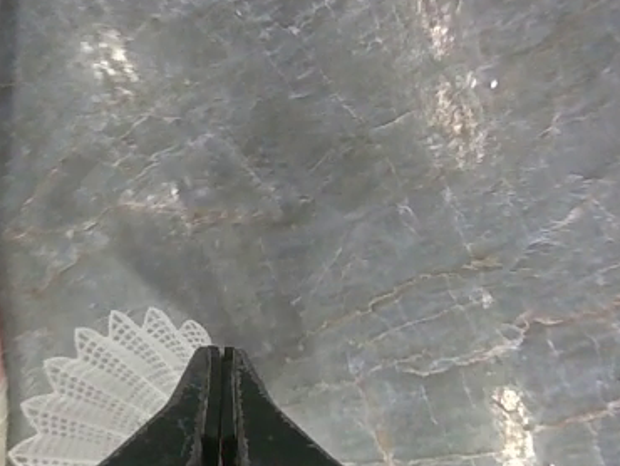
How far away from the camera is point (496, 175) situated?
18.6 cm

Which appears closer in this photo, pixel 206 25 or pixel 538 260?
pixel 206 25

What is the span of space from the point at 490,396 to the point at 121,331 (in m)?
0.122

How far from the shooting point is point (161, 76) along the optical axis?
0.574 feet

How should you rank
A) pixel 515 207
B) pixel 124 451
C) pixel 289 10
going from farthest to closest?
pixel 515 207 > pixel 289 10 > pixel 124 451

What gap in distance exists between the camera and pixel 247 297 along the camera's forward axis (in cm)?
20.3

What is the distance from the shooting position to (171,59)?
0.173 m

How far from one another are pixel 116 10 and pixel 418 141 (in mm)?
87

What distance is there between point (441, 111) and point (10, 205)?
127 mm

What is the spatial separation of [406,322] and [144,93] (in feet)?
0.340

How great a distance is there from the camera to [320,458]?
0.085m

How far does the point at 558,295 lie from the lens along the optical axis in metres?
0.202

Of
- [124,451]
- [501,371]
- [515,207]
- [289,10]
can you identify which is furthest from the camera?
[501,371]

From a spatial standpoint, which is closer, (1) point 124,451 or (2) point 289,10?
(1) point 124,451

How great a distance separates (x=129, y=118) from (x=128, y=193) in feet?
0.074

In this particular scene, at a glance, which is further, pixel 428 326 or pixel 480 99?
pixel 428 326

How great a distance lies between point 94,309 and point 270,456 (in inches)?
5.43

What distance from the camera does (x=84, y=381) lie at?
0.218 m

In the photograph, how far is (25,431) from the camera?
227mm

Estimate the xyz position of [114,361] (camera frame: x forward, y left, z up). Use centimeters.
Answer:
(21.4, 6.6, -4.3)

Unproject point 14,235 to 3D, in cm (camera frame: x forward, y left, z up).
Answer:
(19.5, 9.2, -0.1)

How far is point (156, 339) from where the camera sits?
210 millimetres

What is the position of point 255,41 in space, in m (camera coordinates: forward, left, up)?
(0.172, 0.014, 0.049)
